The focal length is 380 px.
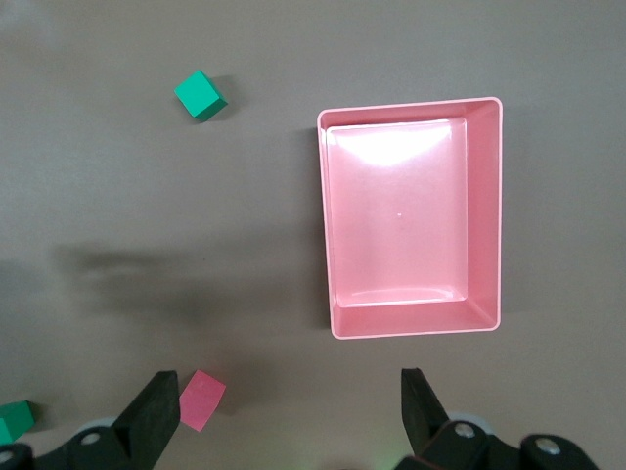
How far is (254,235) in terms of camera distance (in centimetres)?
62.6

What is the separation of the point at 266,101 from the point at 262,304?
0.331m

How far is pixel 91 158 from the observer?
612 millimetres

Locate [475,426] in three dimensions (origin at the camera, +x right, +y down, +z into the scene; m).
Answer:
(0.045, 0.053, 0.104)

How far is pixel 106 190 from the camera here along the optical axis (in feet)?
2.038

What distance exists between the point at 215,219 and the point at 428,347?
421mm

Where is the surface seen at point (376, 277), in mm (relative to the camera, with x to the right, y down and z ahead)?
(101, 68, 631)

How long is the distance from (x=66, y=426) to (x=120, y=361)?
0.178 metres

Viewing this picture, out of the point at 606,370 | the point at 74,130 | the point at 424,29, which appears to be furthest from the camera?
the point at 606,370

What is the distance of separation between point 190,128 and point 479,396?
0.669m

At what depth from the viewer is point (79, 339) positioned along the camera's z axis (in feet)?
2.201

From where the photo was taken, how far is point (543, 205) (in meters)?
0.599

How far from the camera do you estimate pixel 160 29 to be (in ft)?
1.881

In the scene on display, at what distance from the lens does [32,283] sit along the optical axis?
65.5cm

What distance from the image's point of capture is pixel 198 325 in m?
0.658

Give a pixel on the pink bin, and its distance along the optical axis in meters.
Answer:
[411,220], 0.611 meters

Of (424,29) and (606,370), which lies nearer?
(424,29)

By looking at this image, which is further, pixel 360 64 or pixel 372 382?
pixel 372 382
